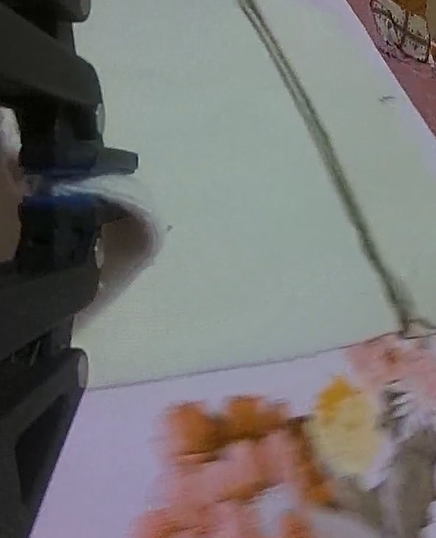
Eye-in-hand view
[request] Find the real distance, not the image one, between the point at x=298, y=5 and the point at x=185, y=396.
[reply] About 49.6cm.
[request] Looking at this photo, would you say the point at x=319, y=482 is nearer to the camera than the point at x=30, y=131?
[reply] No.
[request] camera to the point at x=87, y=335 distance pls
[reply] About 22.2cm.
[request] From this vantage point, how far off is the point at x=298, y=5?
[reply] About 56.9cm.
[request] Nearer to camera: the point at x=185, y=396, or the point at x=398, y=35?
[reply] The point at x=185, y=396.
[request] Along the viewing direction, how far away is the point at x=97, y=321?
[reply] About 22.9cm.
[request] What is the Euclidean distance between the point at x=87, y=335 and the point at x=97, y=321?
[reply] About 0.9cm.
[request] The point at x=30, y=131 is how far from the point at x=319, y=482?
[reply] About 22.3cm.
